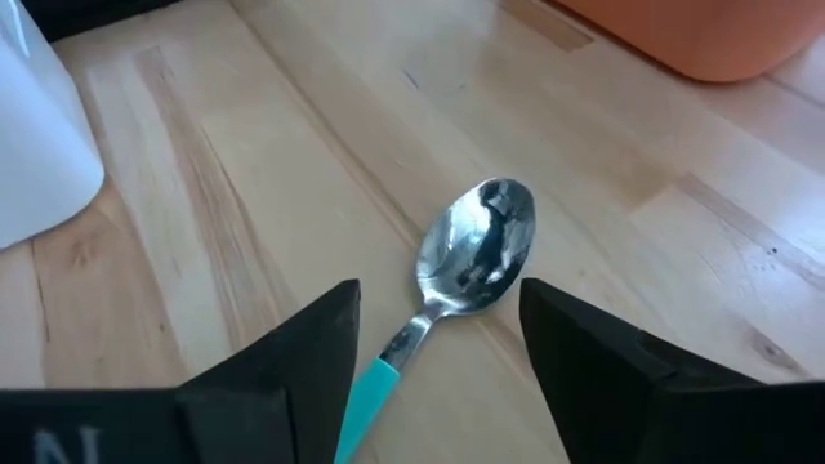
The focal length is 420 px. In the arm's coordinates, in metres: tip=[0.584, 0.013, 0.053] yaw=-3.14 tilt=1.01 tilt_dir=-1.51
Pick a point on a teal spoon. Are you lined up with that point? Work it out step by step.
Teal spoon: at (445, 297)
Spot straight below the gripper: (451, 359)
Error right in the image ≈ -0.001 m
Error up in the image ≈ 0.021 m
Image right, in the arm's axes = (cos(yaw), sin(yaw)) = (cos(-3.14), sin(-3.14)) = (-1.000, -0.002)
Image up, in the arm's axes = (-sin(yaw), cos(yaw)) = (0.002, -1.000)
Move = error right · image right + error up · image up = -0.001 · (-1.000, -0.002) + 0.021 · (0.002, -1.000) = (0.001, -0.021) m
Target = tip + move = (0.584, 0.013) + (0.001, -0.021) = (0.585, -0.008) m
Distance to move = √(0.001² + (-0.021)²) = 0.021 m
Lined up (within 0.02 m)? 0.021 ≥ 0.02, so no
